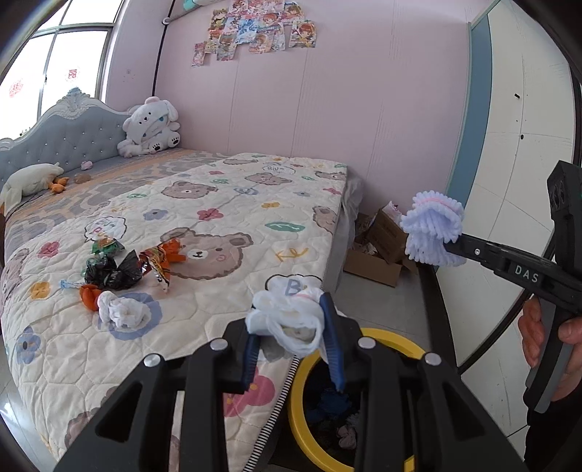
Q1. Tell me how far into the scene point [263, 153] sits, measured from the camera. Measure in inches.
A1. 67.9 inches

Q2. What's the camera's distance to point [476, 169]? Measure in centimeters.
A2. 86.9 centimeters

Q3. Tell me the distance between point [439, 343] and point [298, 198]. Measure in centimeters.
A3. 98.9 centimeters

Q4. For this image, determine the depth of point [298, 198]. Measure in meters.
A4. 0.859 meters

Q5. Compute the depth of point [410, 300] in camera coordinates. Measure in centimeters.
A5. 128.9 centimeters

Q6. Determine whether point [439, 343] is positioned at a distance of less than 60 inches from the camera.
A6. Yes

